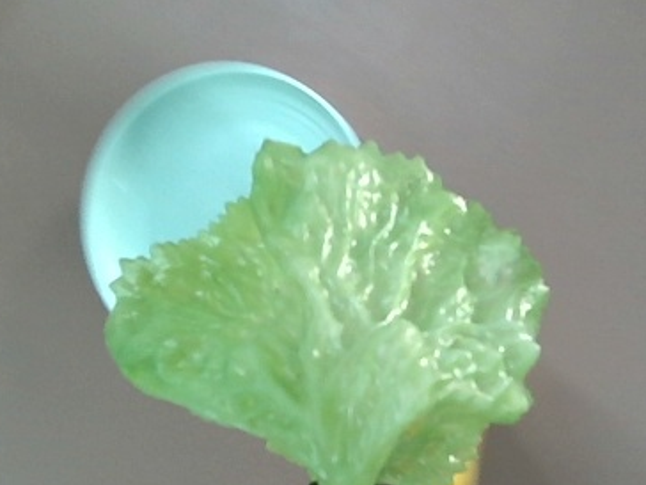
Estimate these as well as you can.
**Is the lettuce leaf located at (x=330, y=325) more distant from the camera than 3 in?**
yes

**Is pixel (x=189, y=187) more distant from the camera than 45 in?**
no

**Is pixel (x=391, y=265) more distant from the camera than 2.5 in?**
yes

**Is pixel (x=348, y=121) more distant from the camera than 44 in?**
no

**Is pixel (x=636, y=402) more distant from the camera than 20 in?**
no

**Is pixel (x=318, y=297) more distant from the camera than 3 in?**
yes

